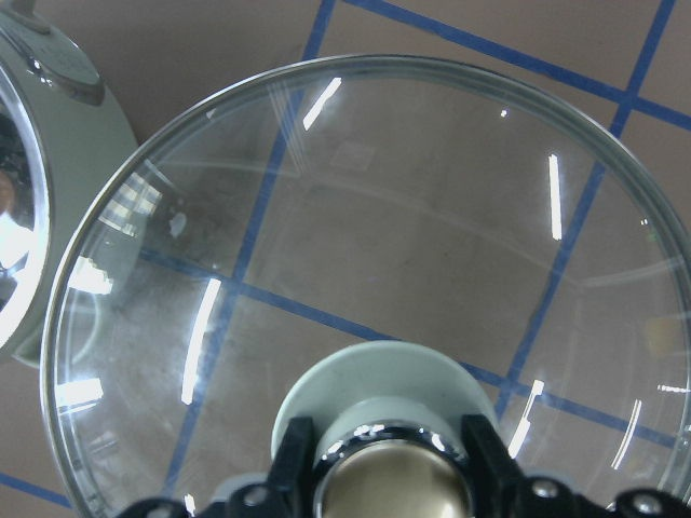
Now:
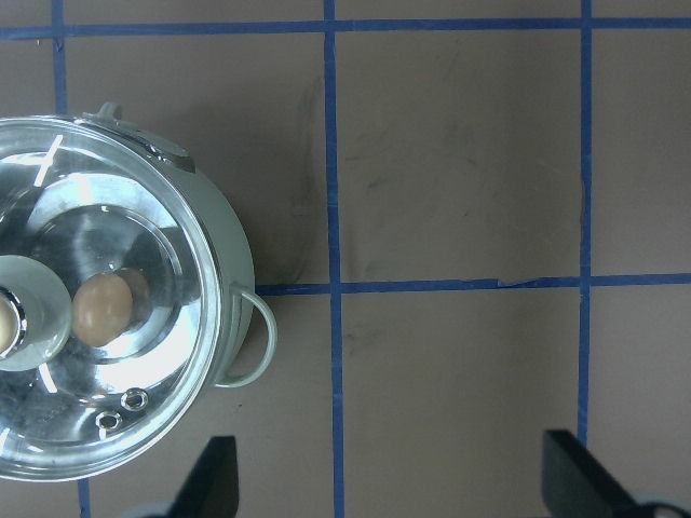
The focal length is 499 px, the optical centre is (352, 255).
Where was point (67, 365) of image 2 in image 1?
out of view
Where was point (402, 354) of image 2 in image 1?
hidden
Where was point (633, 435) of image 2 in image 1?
out of view
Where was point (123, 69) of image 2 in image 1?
out of view
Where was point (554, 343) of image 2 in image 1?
hidden
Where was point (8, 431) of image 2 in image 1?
out of view
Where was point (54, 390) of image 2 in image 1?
out of view
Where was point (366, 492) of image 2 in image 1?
out of view
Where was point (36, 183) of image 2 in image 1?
out of view
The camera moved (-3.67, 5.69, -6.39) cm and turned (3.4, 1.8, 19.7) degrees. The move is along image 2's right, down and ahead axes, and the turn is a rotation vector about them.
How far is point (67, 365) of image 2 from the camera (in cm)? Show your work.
Same point in image 1: out of view, so can't triangulate
Estimated depth ≈ 39.3 cm
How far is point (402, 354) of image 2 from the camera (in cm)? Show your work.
Same point in image 1: hidden, so can't triangulate
Estimated depth ≈ 47.4 cm
